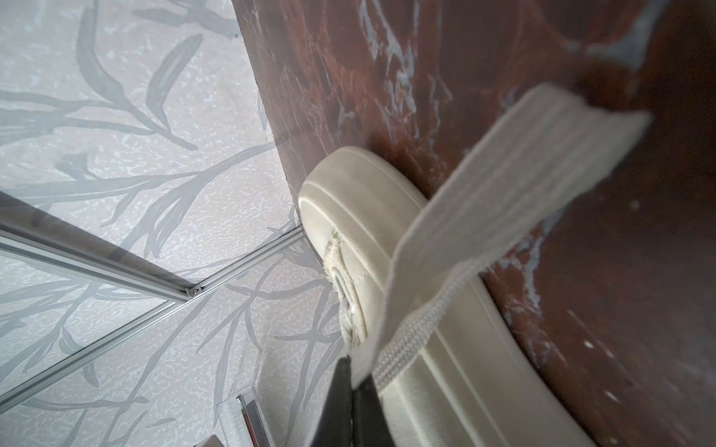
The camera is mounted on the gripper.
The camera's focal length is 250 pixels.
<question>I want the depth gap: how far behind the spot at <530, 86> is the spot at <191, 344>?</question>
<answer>67.9 cm</answer>
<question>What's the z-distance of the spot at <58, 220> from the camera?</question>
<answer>39.1 cm</answer>
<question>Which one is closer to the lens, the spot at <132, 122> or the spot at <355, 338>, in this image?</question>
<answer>the spot at <355, 338></answer>
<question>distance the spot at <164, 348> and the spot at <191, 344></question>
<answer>7.4 cm</answer>
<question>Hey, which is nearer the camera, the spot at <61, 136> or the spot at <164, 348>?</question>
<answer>the spot at <61, 136></answer>
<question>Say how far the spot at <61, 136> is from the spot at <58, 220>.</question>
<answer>15.6 cm</answer>
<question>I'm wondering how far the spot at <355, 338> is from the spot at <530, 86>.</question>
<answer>11.8 cm</answer>
